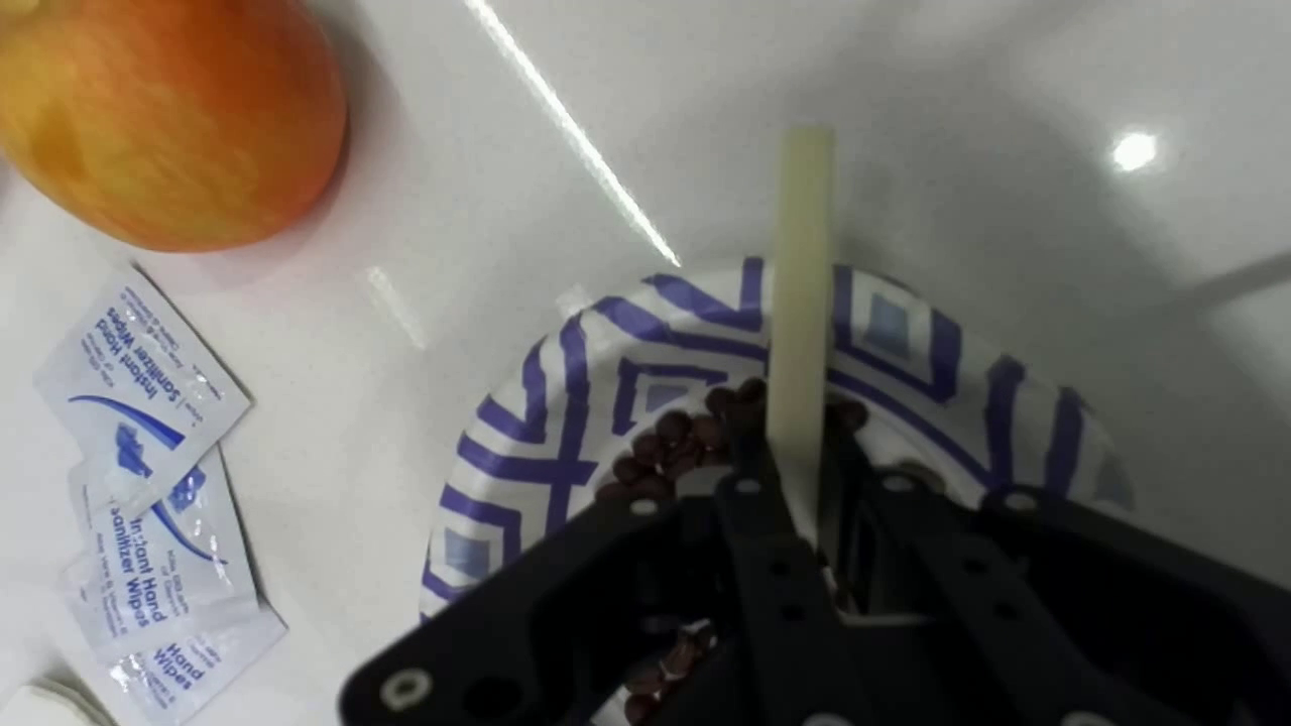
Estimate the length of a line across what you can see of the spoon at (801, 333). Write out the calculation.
Real size ≈ 1.2 cm
Edges: (771, 332), (830, 335)
Size in the image = √((830 - 771)² + (335 - 332)²) = 59 px
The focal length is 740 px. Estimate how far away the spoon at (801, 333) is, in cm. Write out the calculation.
Distance = focal length · real size / size in the image = 740 · 1.2 / 59 = 15.1 cm
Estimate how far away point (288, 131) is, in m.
0.17
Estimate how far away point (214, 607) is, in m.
0.21
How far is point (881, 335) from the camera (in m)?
0.16
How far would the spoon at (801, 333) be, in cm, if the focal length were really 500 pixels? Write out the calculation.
Distance = focal length · real size / size in the image = 500 · 1.2 / 59 = 10.2 cm
